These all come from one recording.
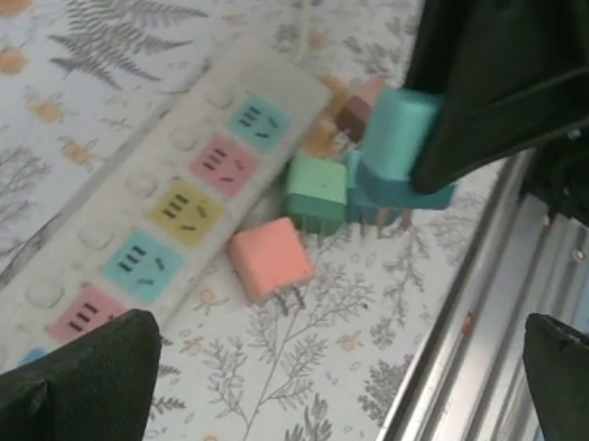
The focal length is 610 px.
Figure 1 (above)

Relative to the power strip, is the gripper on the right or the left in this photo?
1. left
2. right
2.
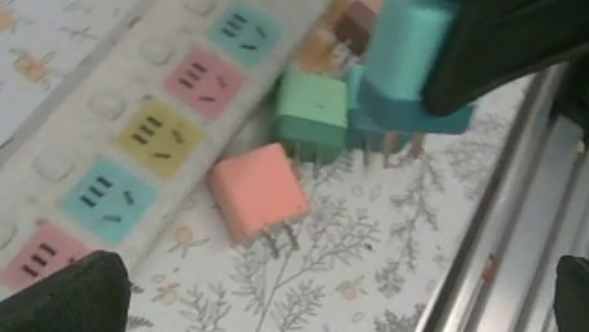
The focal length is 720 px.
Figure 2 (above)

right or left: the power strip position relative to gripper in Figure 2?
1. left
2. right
1.
